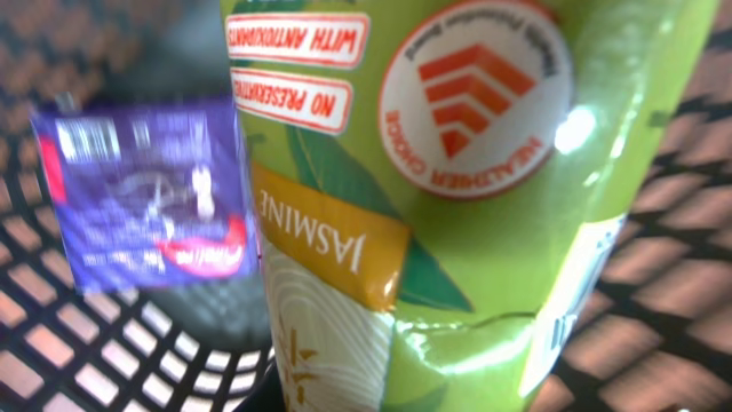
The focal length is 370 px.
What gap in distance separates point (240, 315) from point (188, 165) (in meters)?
0.15

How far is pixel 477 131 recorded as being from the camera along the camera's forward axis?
2.01 inches

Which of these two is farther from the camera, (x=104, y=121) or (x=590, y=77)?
(x=104, y=121)

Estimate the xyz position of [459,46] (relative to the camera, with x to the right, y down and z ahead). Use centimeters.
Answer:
(1.2, -2.1, 4.9)

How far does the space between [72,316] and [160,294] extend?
0.07 m

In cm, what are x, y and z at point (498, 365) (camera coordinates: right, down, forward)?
(2.1, 2.6, 6.1)

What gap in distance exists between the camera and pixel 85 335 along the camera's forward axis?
23.8 cm

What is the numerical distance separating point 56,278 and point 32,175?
0.246 ft

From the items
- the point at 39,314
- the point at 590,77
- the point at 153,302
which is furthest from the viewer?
the point at 153,302

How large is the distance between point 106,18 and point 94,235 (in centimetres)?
13.3

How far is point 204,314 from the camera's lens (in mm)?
318

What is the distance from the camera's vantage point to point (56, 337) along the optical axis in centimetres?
22.4

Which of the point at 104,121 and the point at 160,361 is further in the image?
the point at 160,361

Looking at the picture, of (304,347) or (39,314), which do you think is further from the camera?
(39,314)

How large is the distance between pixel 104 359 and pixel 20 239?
0.10 metres

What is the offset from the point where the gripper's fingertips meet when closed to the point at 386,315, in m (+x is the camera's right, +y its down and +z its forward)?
(0.004, -0.017, -0.037)

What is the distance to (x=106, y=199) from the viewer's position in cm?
23.3

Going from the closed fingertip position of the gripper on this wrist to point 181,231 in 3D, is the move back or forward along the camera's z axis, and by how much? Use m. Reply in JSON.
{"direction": "forward", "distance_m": 0.144}

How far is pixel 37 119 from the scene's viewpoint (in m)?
0.23

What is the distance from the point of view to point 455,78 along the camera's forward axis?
5.0cm

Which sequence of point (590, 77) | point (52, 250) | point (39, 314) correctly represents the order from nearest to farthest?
point (590, 77) < point (39, 314) < point (52, 250)

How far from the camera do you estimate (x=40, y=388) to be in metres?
0.20

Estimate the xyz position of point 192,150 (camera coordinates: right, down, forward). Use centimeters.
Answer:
(-10.9, -3.5, 23.2)

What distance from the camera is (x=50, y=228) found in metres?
0.26

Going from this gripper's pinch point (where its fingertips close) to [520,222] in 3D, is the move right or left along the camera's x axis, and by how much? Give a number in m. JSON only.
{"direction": "right", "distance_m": 0.023}

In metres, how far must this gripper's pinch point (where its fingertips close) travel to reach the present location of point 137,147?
0.21
